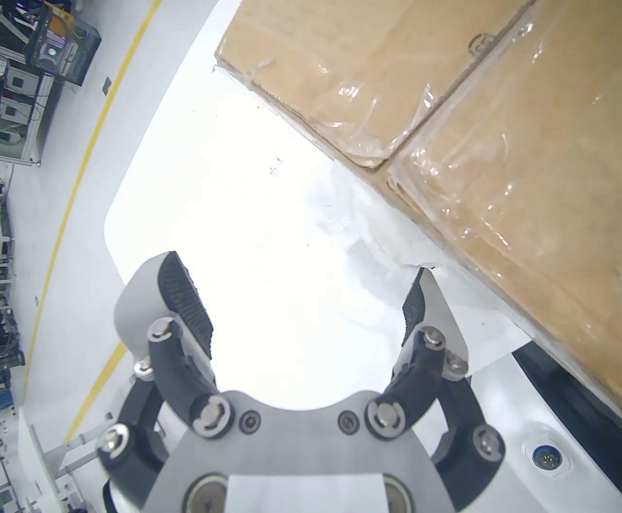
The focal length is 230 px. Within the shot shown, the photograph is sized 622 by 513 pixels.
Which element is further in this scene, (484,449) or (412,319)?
(412,319)

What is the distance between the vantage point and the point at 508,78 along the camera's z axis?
0.068 meters

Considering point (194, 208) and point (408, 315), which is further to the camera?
point (194, 208)

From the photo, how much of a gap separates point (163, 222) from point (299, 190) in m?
0.278

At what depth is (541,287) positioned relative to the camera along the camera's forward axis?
6.7cm

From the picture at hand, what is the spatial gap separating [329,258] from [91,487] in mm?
3906

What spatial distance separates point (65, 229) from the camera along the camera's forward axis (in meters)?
2.086

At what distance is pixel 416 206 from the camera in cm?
8.3

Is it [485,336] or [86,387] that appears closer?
[485,336]

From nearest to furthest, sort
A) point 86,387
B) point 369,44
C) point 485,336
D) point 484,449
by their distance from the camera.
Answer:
point 484,449 → point 369,44 → point 485,336 → point 86,387

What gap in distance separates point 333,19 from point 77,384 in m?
3.330

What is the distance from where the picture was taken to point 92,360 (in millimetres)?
1925

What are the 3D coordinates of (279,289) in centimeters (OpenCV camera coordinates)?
(-3.1, 4.0, 30.7)

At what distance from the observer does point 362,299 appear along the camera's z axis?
0.258 meters

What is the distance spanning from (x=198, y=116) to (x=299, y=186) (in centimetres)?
22.2

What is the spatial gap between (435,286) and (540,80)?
0.271 feet

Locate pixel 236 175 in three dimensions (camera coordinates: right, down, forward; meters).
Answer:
(-0.095, -0.119, 0.330)

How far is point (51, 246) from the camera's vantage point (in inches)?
90.39

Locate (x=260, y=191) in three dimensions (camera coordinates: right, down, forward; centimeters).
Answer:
(-5.7, -9.1, 31.2)

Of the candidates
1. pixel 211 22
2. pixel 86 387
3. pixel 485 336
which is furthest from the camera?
pixel 86 387

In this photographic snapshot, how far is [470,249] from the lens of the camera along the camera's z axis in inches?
2.95

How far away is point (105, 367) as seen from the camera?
1814 mm

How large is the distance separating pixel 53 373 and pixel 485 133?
13.607ft
